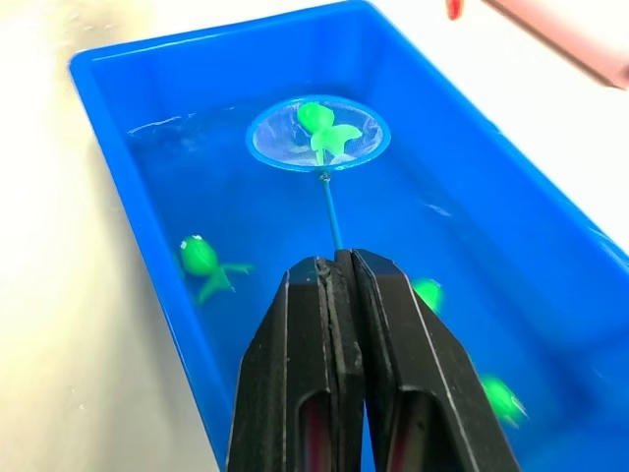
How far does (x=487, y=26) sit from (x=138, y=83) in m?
0.381

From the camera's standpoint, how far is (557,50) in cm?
41.2

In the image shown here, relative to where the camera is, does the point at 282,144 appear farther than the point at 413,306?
Yes

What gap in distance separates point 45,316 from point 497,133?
260 mm

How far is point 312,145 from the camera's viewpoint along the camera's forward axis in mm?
198

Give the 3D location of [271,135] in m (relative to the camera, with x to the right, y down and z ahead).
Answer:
(-0.023, -0.054, 0.211)

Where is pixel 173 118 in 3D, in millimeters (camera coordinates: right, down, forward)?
(-94, -77, 257)

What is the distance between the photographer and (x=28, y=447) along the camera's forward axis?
0.555 feet

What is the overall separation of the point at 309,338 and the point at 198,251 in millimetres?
157

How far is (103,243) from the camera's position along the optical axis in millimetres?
220

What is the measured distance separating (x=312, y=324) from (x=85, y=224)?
0.694 ft

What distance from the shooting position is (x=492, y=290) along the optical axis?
0.213 m

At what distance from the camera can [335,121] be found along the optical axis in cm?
21.1

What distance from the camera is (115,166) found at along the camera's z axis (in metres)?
0.181

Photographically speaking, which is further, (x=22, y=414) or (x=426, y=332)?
(x=22, y=414)

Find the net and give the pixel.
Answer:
(317, 134)

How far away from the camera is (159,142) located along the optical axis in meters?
0.251
